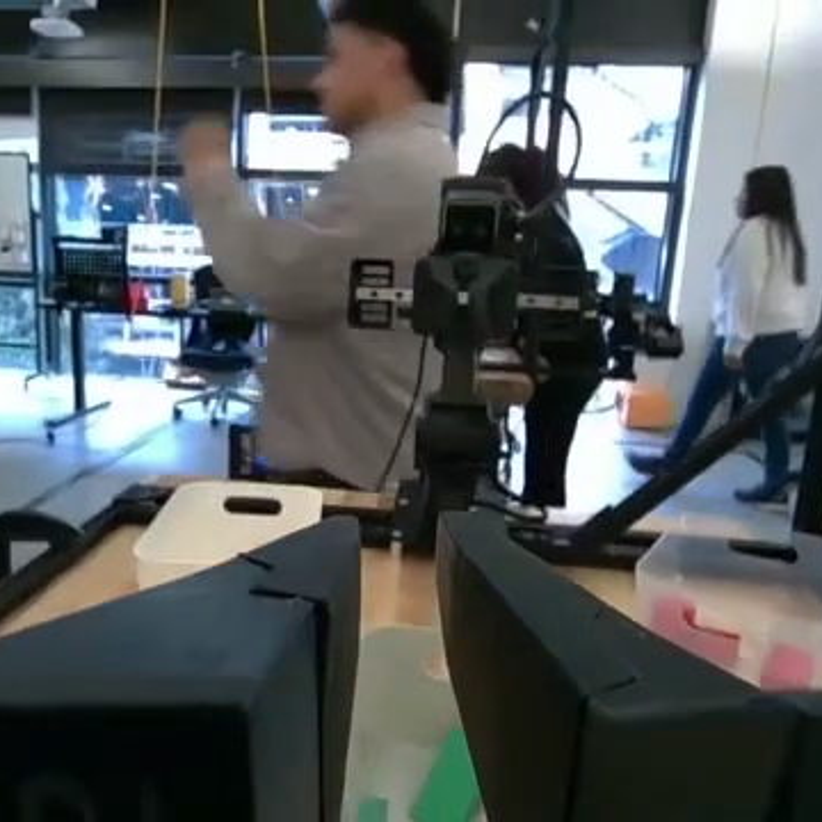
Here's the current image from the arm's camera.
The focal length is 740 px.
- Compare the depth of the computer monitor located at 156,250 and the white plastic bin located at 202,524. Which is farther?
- the computer monitor
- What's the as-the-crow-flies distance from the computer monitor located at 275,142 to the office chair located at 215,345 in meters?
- 1.451 m
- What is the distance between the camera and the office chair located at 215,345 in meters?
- 4.106 m
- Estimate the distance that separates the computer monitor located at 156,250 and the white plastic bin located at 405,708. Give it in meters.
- 4.023 m
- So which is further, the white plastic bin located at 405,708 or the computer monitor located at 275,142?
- the computer monitor
